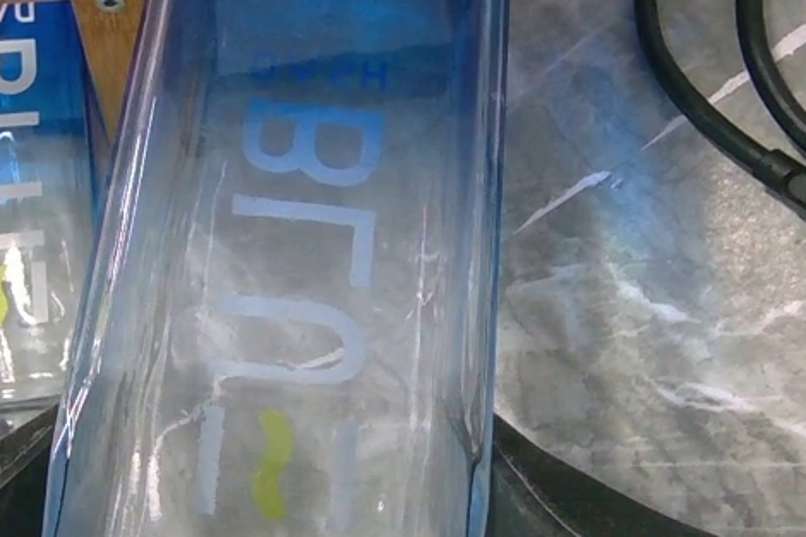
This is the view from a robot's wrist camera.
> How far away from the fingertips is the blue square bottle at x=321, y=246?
I estimate 50 millimeters.
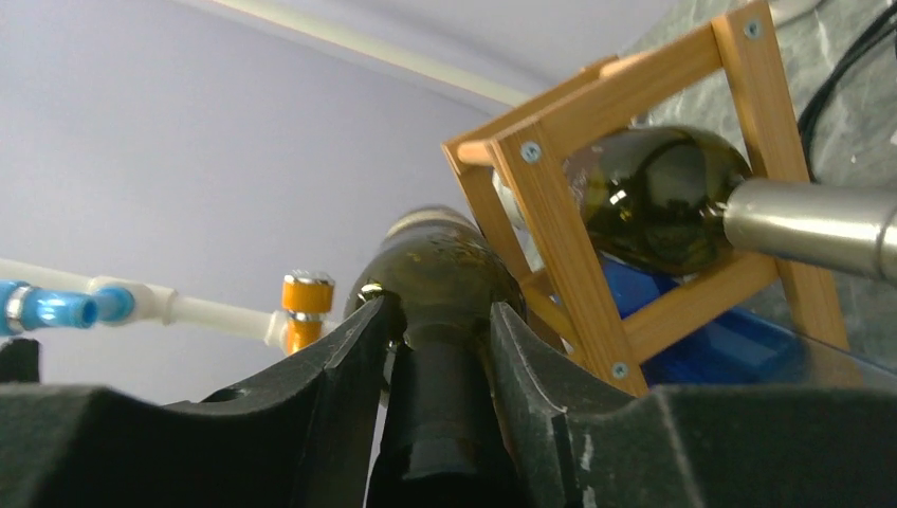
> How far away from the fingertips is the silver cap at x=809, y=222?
I estimate 123 millimeters.
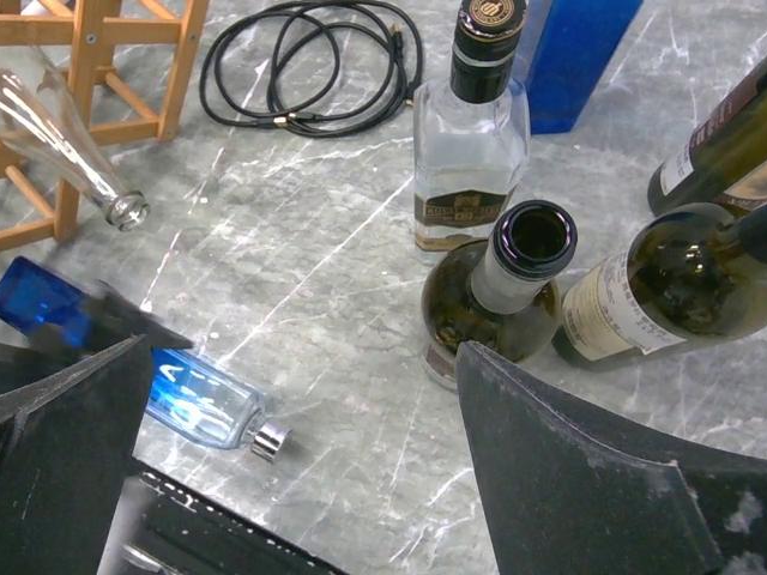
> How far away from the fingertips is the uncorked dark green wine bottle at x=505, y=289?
I estimate 100 millimeters.
